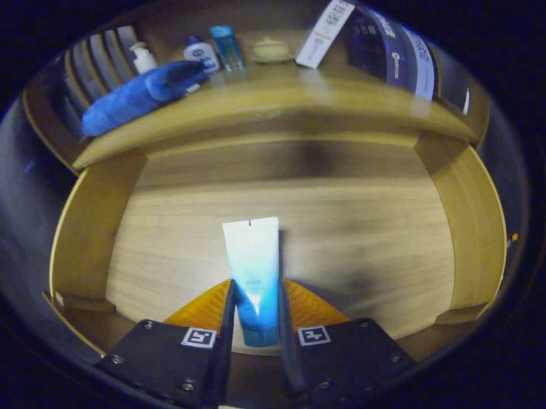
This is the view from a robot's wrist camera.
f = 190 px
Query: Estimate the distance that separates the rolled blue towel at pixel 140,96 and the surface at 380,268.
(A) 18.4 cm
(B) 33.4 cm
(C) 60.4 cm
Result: (B) 33.4 cm
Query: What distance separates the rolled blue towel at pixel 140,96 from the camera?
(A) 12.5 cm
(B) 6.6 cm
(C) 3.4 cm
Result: (A) 12.5 cm
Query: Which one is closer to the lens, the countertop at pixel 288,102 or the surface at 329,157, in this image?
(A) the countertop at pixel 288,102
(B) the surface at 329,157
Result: (A) the countertop at pixel 288,102
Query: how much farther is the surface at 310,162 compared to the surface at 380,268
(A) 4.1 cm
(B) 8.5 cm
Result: (B) 8.5 cm
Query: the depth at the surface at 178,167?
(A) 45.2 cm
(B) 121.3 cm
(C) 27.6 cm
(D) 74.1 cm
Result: (C) 27.6 cm
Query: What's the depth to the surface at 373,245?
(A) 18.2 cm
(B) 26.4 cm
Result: (A) 18.2 cm
